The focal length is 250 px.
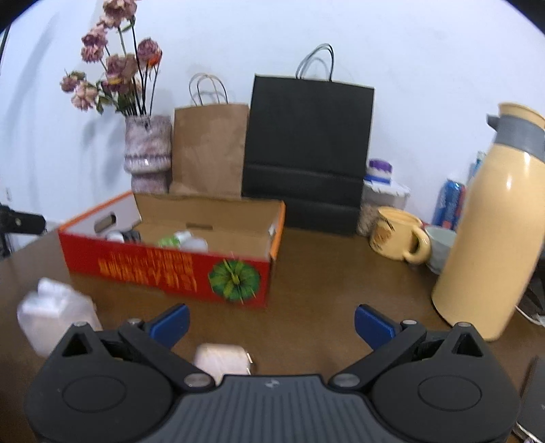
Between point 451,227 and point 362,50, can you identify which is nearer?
point 362,50

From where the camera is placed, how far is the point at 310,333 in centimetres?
26.6

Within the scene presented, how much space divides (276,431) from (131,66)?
24.89 inches

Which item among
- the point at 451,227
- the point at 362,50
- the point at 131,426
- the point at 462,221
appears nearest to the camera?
the point at 131,426

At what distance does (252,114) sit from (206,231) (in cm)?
26.1

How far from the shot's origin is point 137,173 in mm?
562

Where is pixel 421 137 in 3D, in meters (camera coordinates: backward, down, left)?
(-0.522, -0.274, -0.375)

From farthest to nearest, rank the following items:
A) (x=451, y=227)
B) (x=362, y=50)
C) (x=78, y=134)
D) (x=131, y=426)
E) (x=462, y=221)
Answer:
(x=78, y=134) → (x=451, y=227) → (x=362, y=50) → (x=462, y=221) → (x=131, y=426)

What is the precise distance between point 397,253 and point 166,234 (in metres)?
0.447

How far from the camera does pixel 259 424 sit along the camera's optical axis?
42mm

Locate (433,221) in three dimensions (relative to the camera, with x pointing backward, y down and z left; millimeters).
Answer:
(-592, -66, -438)

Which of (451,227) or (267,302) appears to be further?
(451,227)

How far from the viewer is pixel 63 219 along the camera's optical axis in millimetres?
828

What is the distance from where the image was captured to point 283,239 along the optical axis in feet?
1.600

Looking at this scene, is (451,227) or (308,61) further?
(451,227)

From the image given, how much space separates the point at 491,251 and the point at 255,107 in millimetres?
487

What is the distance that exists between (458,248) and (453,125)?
1.446 ft

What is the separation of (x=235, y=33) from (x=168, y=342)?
70.6cm

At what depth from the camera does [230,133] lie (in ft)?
1.784

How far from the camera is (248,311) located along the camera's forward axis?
11.44 inches

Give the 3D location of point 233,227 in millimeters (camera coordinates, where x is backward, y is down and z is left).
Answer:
(-494, -35, 80)

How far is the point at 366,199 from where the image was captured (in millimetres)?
515

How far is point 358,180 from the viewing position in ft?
1.597
